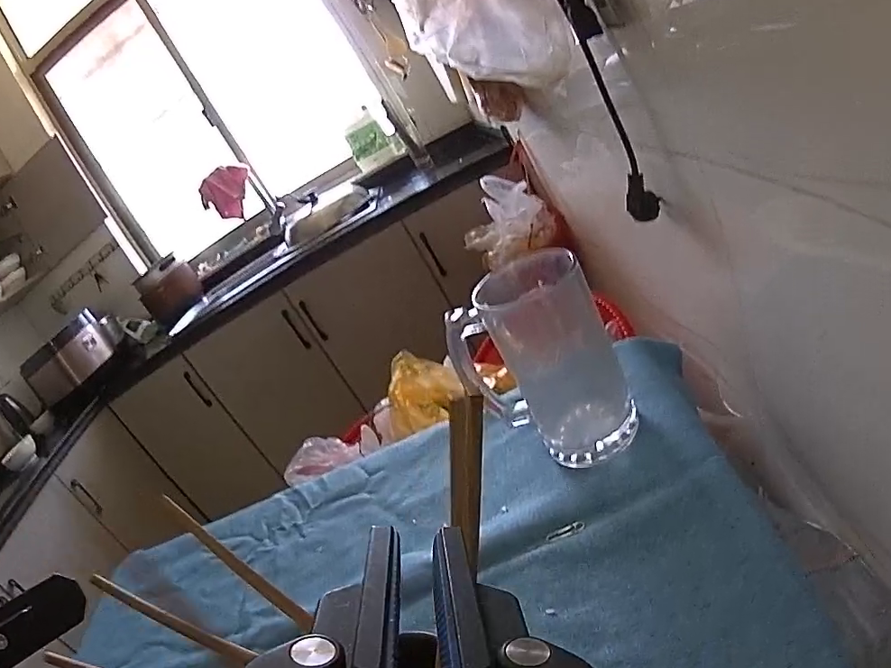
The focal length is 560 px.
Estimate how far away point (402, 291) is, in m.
1.442
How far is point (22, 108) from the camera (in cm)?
156.9
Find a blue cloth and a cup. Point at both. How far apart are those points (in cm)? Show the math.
Blue cloth: at (675, 583), depth ≈ 29.0 cm
Cup: at (535, 306), depth ≈ 35.3 cm
Offset in the image plane ≈ 18.7 cm
Depth offset = 35.3 - 29.0 = 6.3 cm
Straight-line distance = sqrt(offset in the image plane^2 + depth offset^2) = sqrt(18.7^2 + 6.3^2) = 19.7 cm
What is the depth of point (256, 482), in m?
1.755
